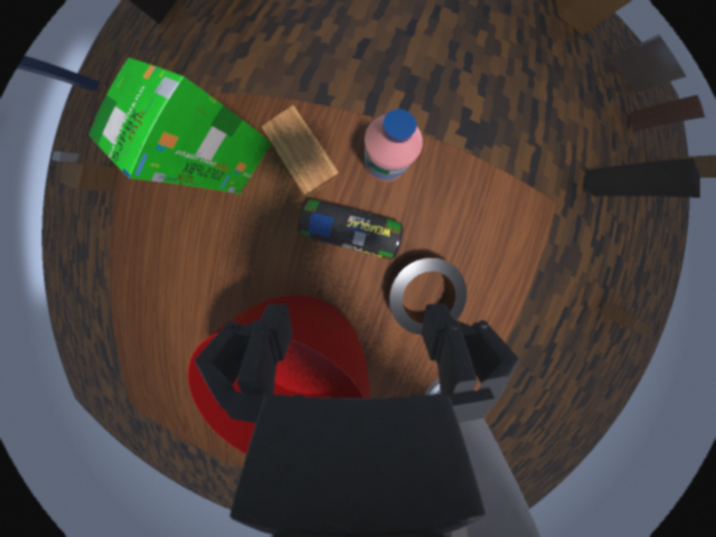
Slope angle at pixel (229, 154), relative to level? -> 90°
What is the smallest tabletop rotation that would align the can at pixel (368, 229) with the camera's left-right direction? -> 15°
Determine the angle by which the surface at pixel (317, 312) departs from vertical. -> 5°
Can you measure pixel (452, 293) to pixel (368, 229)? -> 15.2cm
